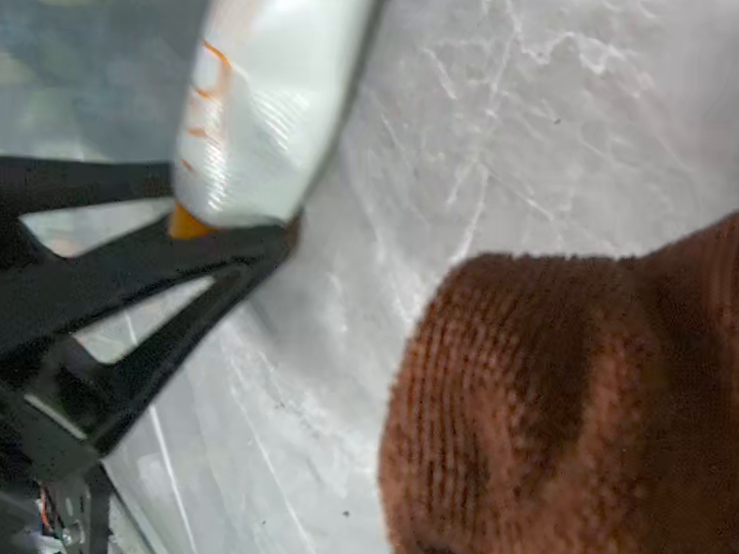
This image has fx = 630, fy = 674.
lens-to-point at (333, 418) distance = 8.5 inches
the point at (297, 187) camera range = 7.9 inches
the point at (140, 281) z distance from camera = 7.8 inches
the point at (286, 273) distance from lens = 8.9 inches
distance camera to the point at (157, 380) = 8.2 inches
